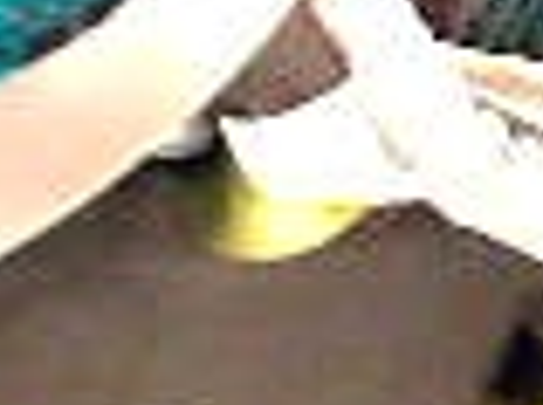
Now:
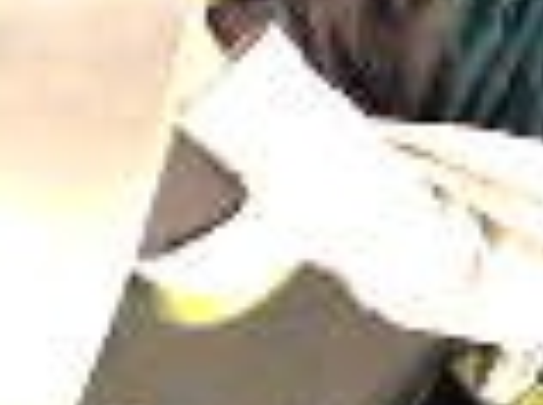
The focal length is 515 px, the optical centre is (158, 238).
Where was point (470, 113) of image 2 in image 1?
[498, 50]
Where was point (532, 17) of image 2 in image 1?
[535, 1]
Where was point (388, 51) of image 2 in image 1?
[438, 13]
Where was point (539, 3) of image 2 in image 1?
out of view
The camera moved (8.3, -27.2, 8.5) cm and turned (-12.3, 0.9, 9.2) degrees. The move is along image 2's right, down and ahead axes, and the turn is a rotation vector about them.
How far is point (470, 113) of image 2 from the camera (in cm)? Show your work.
In image 1: (498, 50)
Lens distortion: too large to triangulate
Depth by eye ~ 37.4 cm
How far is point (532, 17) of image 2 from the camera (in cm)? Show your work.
In image 1: (535, 1)
Lens distortion: too large to triangulate
Depth by eye ~ 33.3 cm
